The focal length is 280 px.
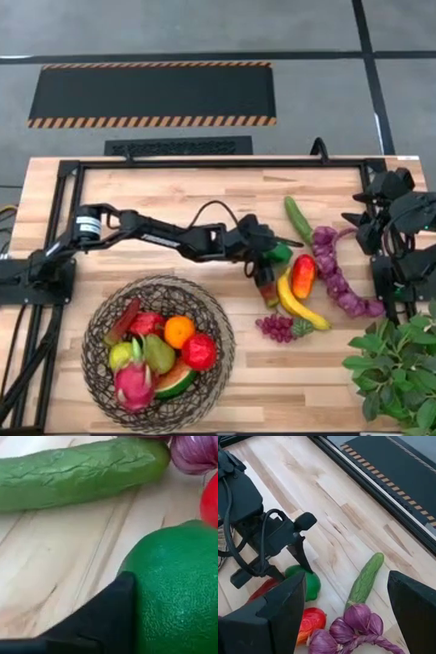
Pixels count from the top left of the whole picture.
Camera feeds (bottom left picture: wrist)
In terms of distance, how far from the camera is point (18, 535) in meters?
0.182

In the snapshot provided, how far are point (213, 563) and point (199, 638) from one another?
0.027 metres

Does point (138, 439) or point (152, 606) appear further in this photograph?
point (138, 439)

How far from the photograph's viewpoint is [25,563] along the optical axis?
170 mm

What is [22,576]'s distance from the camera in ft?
0.546

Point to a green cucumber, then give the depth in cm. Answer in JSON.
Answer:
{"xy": [35, 474], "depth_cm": 18.1}

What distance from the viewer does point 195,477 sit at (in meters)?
0.187

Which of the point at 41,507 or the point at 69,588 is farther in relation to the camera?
the point at 41,507

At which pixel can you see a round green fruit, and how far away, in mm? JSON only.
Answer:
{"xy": [190, 595], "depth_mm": 90}

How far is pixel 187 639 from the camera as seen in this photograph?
0.087m

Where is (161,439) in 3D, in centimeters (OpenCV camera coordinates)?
(3.4, -6.8, 17.5)

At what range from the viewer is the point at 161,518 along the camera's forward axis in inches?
6.82

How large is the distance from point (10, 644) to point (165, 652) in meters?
0.062

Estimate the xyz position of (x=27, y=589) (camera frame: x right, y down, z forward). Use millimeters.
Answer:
(-43, 24, 162)

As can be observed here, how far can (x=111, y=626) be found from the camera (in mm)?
70

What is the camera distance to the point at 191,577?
0.305 feet

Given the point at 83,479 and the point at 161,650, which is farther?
the point at 83,479

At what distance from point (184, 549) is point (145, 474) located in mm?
94
